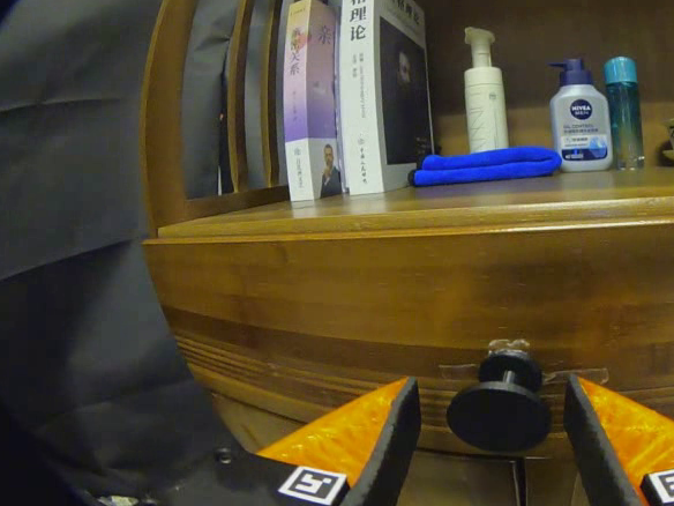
<question>I need to know: is the blue cloth @ 487,165 over 42 centimeters from the camera?
A: No
B: Yes</question>
<answer>A</answer>
<question>Would you say the countertop @ 559,202 lies more than 29 centimeters from where the camera is?
A: No
B: Yes</question>
<answer>A</answer>
<question>Quick one: the drawer knob @ 500,416 or the surface at 511,173, which is farther out from the camera?
A: the drawer knob @ 500,416
B: the surface at 511,173</question>
<answer>B</answer>
<question>Looking at this photo, what's the depth of the surface at 673,429?
A: 18 centimeters
B: 11 centimeters
C: 7 centimeters
D: 4 centimeters</question>
<answer>C</answer>
<question>How far does the camera sit from the surface at 267,422?
A: 6 centimeters
B: 13 centimeters
C: 28 centimeters</question>
<answer>C</answer>
<question>Is the distance from the camera to the surface at 629,295 greater than the distance to the surface at 316,307?
A: Yes
B: No</question>
<answer>B</answer>
<question>Find the distance between the surface at 554,347 and the camera.
A: 14 centimeters
B: 4 centimeters
C: 8 centimeters</question>
<answer>A</answer>
<question>Find the distance between the countertop @ 559,202 and the blue cloth @ 487,165.
A: 6 centimeters
B: 13 centimeters
C: 9 centimeters
D: 20 centimeters</question>
<answer>D</answer>
